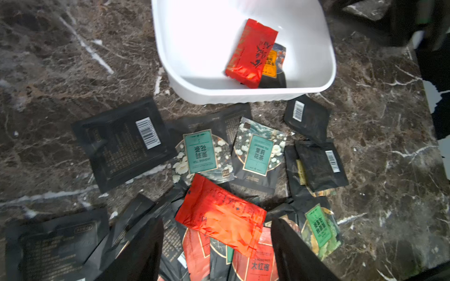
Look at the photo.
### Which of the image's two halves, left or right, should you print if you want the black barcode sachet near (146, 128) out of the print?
right

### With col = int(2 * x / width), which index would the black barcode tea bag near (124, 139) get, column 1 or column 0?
column 0

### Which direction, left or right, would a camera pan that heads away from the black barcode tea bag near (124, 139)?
right

